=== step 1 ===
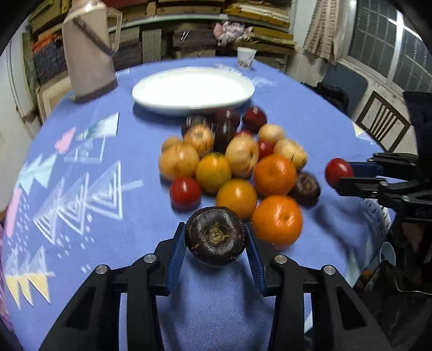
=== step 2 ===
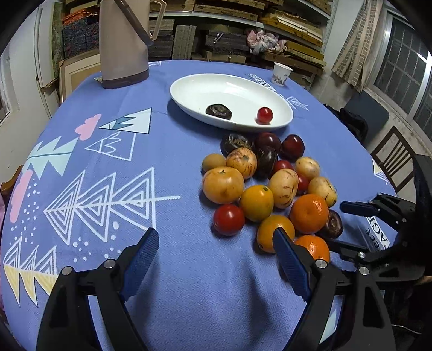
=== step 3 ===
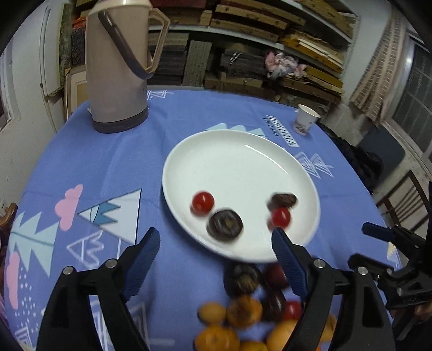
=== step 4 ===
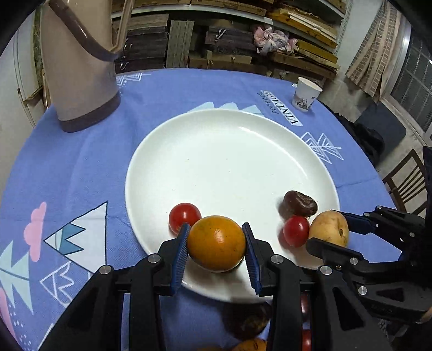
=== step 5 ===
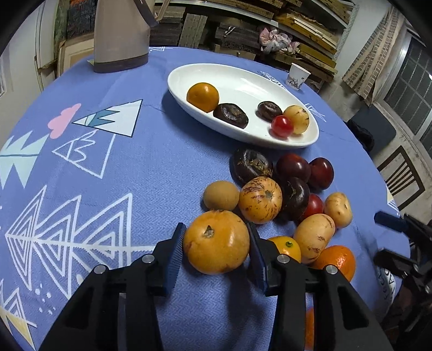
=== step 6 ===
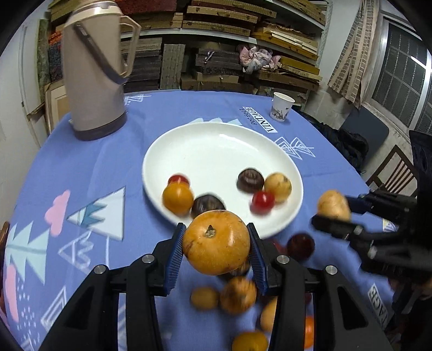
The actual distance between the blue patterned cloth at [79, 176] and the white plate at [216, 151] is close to 27.4 cm.
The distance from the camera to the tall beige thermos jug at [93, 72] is 22.6 cm.
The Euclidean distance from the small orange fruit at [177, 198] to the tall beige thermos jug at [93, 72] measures 31.7 cm.
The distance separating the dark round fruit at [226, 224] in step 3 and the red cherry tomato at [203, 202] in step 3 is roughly 4.0 cm.
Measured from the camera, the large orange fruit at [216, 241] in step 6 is 9.2 cm away.
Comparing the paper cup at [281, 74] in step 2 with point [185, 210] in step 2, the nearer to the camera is point [185, 210] in step 2.
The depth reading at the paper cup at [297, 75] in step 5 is 43.6 cm.
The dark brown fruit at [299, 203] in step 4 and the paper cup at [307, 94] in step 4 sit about 35.1 cm from each other.
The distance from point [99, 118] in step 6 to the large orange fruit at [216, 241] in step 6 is 38.3 cm.
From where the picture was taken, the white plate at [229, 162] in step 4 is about 22.7 cm away.
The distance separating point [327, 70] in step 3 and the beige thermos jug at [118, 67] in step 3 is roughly 169.1 cm.
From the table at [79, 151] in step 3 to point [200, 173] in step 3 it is 27.5 cm.
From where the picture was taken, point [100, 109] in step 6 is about 29.4 cm away.
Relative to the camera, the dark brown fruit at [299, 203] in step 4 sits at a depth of 16.2 cm.
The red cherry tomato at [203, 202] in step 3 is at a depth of 21.0 cm.
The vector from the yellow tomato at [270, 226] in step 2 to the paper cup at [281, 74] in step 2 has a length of 59.1 cm.
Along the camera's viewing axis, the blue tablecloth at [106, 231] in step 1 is 14.2 cm out.
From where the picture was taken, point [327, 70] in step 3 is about 109.5 cm away.
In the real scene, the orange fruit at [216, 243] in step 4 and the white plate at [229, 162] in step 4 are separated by 14.7 cm, point to point.
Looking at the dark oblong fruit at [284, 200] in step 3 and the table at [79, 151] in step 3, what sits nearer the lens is the dark oblong fruit.
